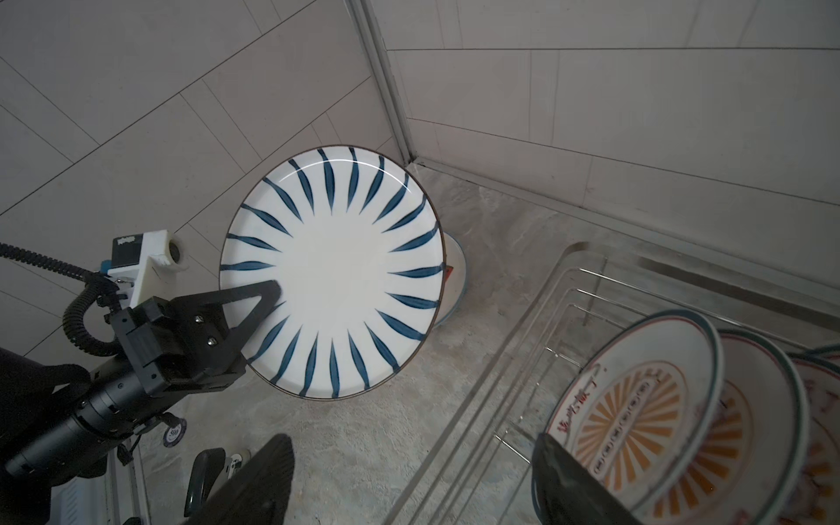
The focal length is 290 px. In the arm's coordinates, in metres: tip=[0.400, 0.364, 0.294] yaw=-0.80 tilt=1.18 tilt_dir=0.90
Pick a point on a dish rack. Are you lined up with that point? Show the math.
Dish rack: pixel (477, 495)
Where the gripper would land, going straight down: (484, 514)
Gap right in the picture: about -0.005 m
Gap up in the picture: about 0.016 m
Picture right, in the arm's axes = (cos(yaw), sin(yaw)) = (cos(-0.80), sin(-0.80)) = (0.697, -0.717)
Picture up, in the arm's axes = (-sin(yaw), cos(yaw)) = (0.717, 0.697)
Move = gap right * picture right + gap up * picture up = -0.005 * (0.697, -0.717) + 0.016 * (0.717, 0.697) = (0.008, 0.015) m
Target = tip + move = (0.400, 0.364) + (0.008, 0.015) = (0.408, 0.379) m
Length of the move = sqrt(0.008^2 + 0.015^2) = 0.017 m
Lined up (within 0.02 m)? 0.017 < 0.02, so yes
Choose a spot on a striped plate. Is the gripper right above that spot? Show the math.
Striped plate: pixel (337, 226)
Where the gripper would land, going straight down: (484, 514)
Gap right in the picture: about -0.076 m
Gap up in the picture: about 0.186 m
Picture right, in the arm's axes = (cos(yaw), sin(yaw)) = (cos(-0.80), sin(-0.80)) = (0.697, -0.717)
Picture up, in the arm's axes = (-sin(yaw), cos(yaw)) = (0.717, 0.697)
Move = gap right * picture right + gap up * picture up = -0.076 * (0.697, -0.717) + 0.186 * (0.717, 0.697) = (0.080, 0.184) m
Target = tip + move = (0.400, 0.364) + (0.080, 0.184) = (0.480, 0.548) m
Length of the move = sqrt(0.080^2 + 0.184^2) = 0.201 m
Lined up (within 0.02 m)? 0.201 >= 0.02, so no
